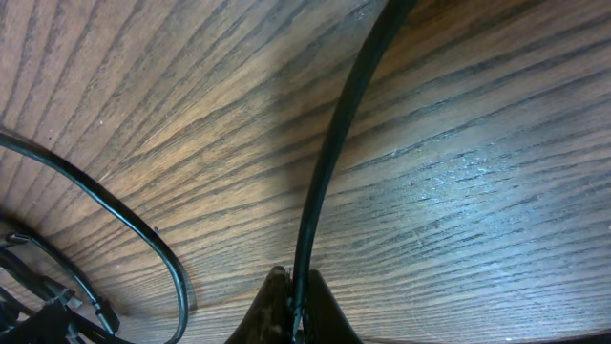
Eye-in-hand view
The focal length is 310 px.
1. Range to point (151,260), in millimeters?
169 millimeters
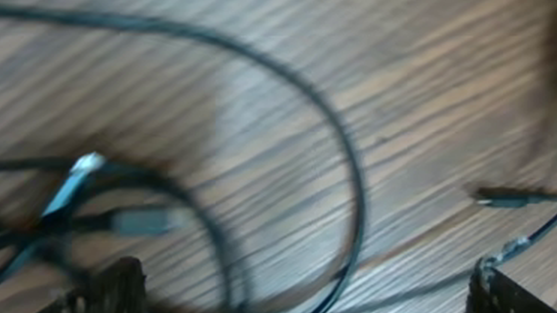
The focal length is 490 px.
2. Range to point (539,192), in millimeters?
262 millimeters
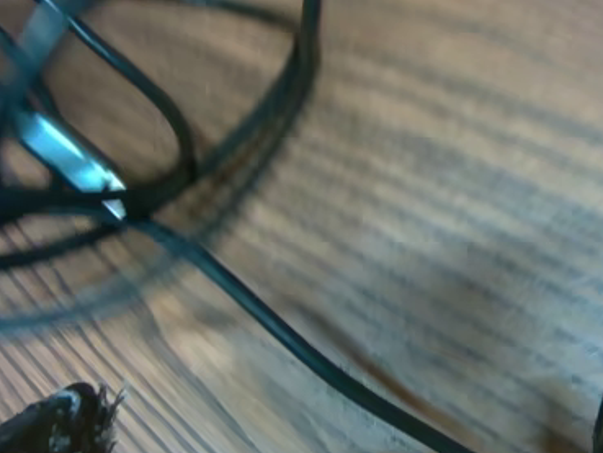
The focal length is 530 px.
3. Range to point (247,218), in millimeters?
157 millimeters
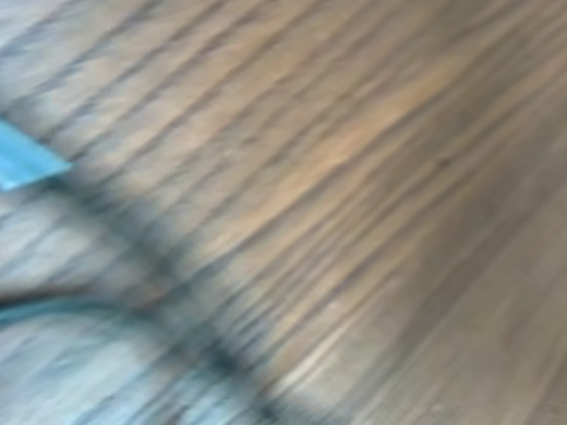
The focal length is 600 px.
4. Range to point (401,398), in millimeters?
200 millimeters
